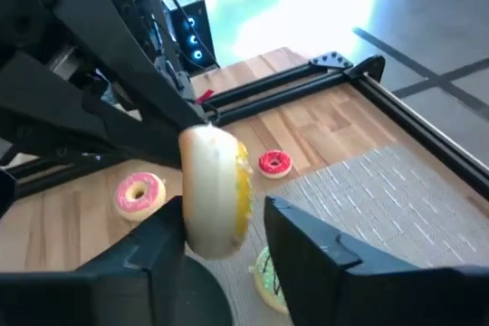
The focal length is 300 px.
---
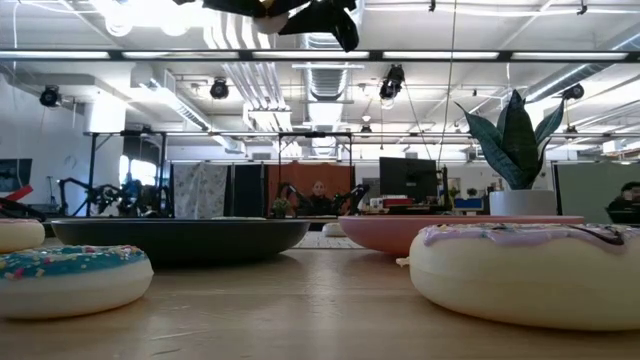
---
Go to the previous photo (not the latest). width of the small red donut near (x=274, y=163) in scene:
5.2 cm.
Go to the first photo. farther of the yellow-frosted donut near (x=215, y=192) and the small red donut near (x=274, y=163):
The small red donut.
